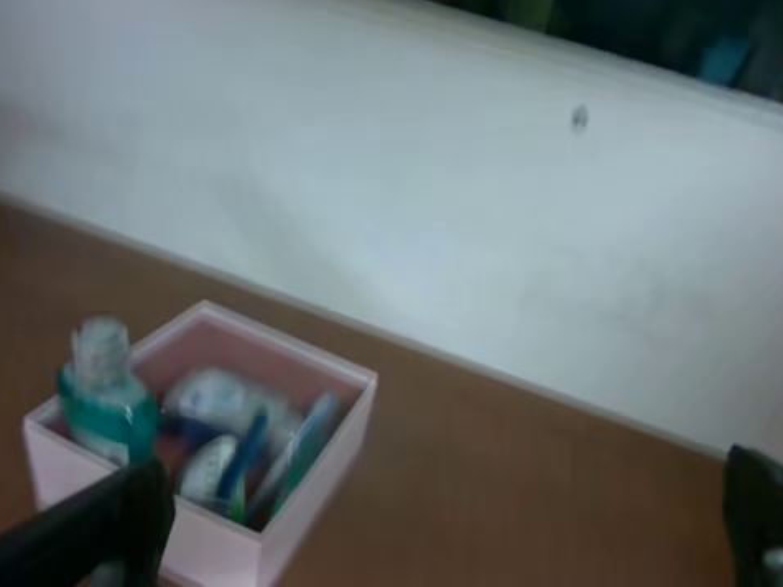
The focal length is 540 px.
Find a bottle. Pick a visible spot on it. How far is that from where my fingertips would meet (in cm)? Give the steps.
Where the fingertips would meet: pixel (427, 485), depth ≈ 9.5 cm
Bottle: pixel (106, 398), depth ≈ 34.5 cm
Ahead = object depth - fingertip depth = 34.5 - 9.5 = 25.0 cm
Right of the fingertips ≈ -21.0 cm
Down from the fingertips ≈ 3.7 cm
Straight-line distance = √(ahead² + right² + down²) = √(25.0² + (-21.0)² + 3.7²) = 32.9 cm
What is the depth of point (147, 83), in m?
0.65
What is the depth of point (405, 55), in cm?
56.0
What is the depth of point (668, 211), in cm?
56.2
